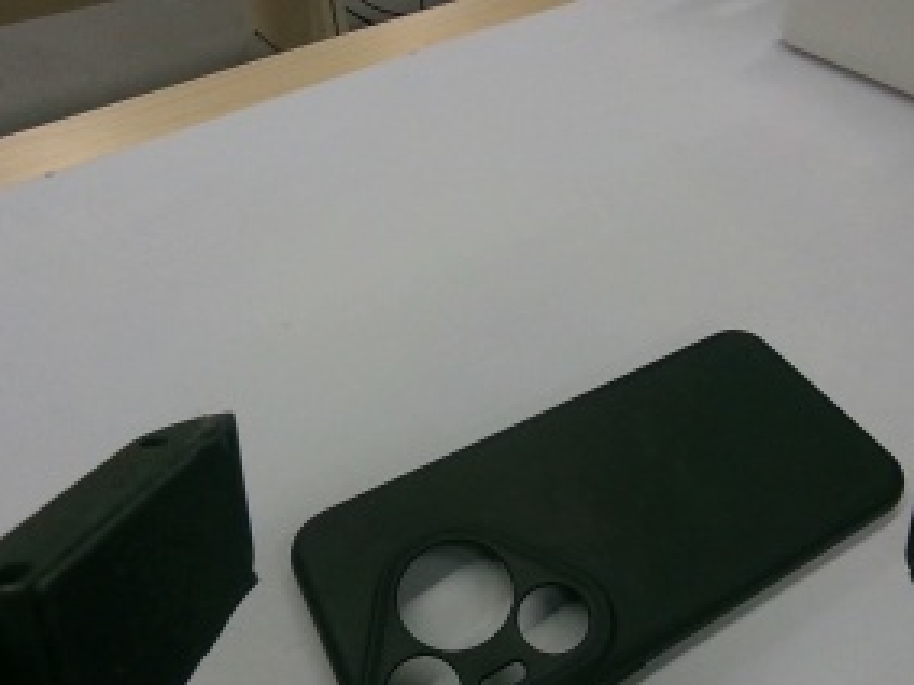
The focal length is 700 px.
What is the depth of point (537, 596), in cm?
18.4
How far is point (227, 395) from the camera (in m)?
0.23
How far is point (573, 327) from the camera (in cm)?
25.4
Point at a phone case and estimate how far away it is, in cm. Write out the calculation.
Position in the image: (599, 521)
Edges: (335, 668), (862, 430)
Size in pixels = sqrt((862 - 335)**2 + (668 - 430)**2) = 578 px
True size ~ 16.5 cm
Distance from the camera = focal length * true size / size in pixels = 700 * 16.5 / 578 = 20.0 cm
